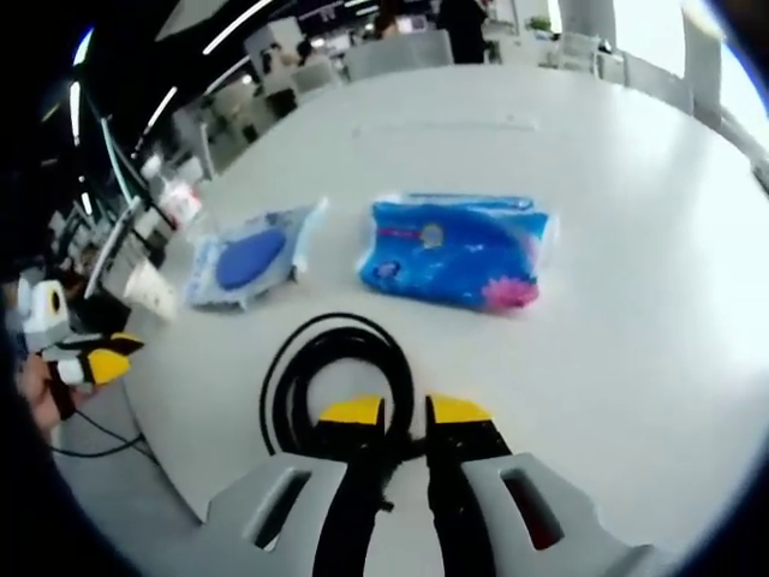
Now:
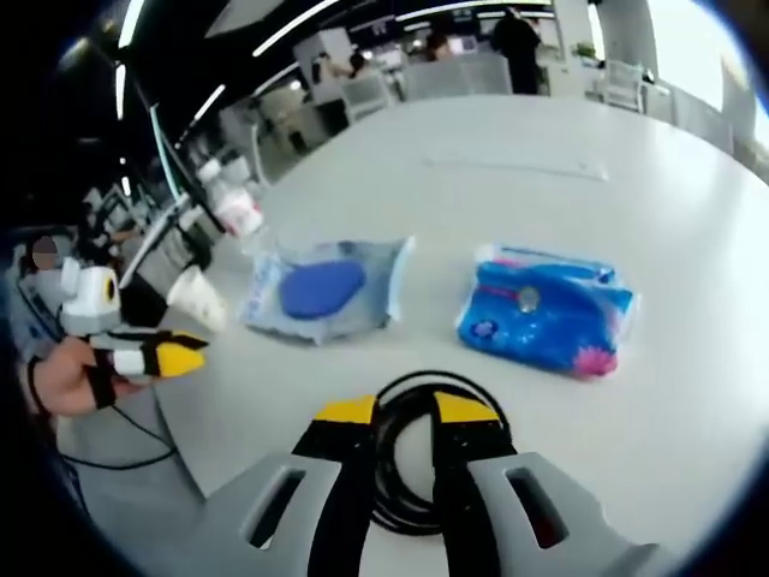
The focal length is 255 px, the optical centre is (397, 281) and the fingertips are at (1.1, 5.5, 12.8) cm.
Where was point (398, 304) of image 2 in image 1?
[304, 256]
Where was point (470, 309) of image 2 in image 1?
[374, 254]
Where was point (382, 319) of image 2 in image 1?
[289, 271]
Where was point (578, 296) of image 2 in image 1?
[485, 226]
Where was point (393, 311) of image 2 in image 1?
[298, 263]
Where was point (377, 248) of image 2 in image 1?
[295, 213]
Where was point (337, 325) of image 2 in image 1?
[258, 286]
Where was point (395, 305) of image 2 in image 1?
[301, 257]
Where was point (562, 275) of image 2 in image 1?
[467, 207]
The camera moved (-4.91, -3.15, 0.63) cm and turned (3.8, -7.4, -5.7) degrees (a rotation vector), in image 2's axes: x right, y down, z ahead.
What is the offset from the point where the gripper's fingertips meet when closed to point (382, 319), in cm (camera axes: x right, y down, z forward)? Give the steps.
Match in image 1: (289, 271)
Lens distortion: too large to triangulate
Depth by eye ≈ 20.6 cm
Right of the camera = (x - centre x) * depth / focal length = (382 - 397) * 20.6 / 255 = -1.2 cm
Down from the camera = (y - centre y) * depth / focal length = (319 - 281) * 20.6 / 255 = 3.1 cm
From the fingertips = (right, down, depth) - fingertips = (-1.2, 3.1, 20.6) - (1.1, 5.5, 12.8) = (-2.3, -2.4, 7.8) cm
Would closing now pinch that exact spot? no
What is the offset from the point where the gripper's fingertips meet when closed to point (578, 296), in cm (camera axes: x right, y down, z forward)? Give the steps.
Match in image 1: (485, 226)
Lens distortion: too large to triangulate
Depth by eye ≈ 15.6 cm
Right of the camera ≈ 13.6 cm
Down from the camera ≈ 1.1 cm
From the fingertips = (right, down, depth) - fingertips = (13.6, 1.1, 15.6) - (1.1, 5.5, 12.8) = (12.5, -4.4, 2.8) cm
Would closing now pinch that exact spot? no
